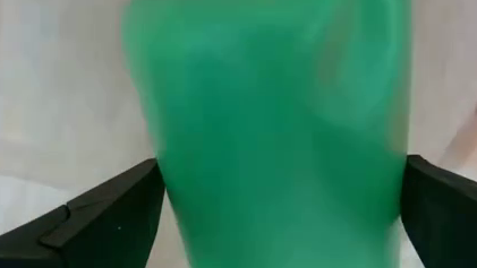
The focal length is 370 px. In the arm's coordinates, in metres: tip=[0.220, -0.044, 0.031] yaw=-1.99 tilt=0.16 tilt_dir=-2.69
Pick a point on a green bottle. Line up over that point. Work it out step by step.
Green bottle: pixel (273, 112)
Spot straight below the gripper: (276, 168)
Offset right in the image ~ -0.003 m
Offset up in the image ~ 0.025 m
Image right, in the arm's axes = (cos(yaw), sin(yaw)) = (cos(-1.99), sin(-1.99)) = (-0.407, -0.913)
Image up, in the arm's axes = (-sin(yaw), cos(yaw)) = (0.913, -0.407)
Move = offset right * image right + offset up * image up = -0.003 * (-0.407, -0.913) + 0.025 * (0.913, -0.407) = (0.024, -0.007) m
Target = tip + move = (0.220, -0.044) + (0.024, -0.007) = (0.244, -0.051) m
Distance to move = sqrt(0.024**2 + (-0.007)**2) = 0.025 m
Lined up to begin with (within 0.02 m)? 0.025 >= 0.02, so no
